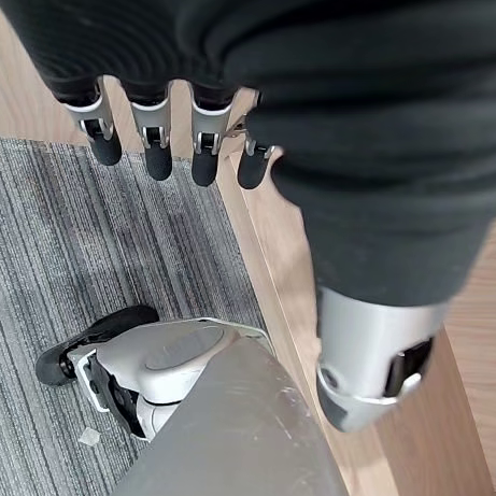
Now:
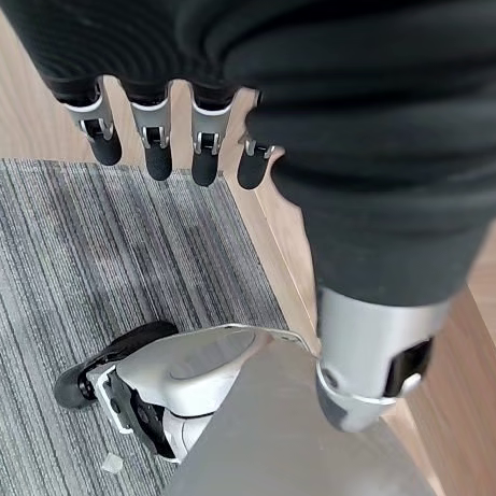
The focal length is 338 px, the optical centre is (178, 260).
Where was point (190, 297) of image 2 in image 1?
[171, 283]
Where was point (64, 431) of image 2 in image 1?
[43, 406]
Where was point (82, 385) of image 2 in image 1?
[63, 364]
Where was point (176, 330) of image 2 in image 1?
[156, 315]
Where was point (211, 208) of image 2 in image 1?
[196, 196]
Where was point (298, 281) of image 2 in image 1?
[274, 270]
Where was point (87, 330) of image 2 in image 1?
[69, 311]
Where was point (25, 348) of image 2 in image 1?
[7, 326]
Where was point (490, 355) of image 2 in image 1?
[444, 348]
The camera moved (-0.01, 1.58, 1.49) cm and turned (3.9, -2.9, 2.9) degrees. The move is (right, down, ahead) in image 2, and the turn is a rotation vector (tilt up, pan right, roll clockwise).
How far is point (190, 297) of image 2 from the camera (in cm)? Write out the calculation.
In image 1: (171, 283)
Lens distortion: small
With the camera's turn undone = (171, 283) rotated by (-3.9, 2.9, -2.9) degrees = (190, 306)
Parallax in y = 306 - 297 = 9 px, too small to triangulate
Depth by eye ≈ 53.5 cm
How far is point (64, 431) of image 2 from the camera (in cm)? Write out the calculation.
In image 1: (43, 406)
Lens distortion: small
With the camera's turn undone = (43, 406) rotated by (-3.9, 2.9, -2.9) degrees = (67, 438)
Parallax in y = 438 - 431 = 7 px, too small to triangulate
Depth by eye ≈ 45.2 cm
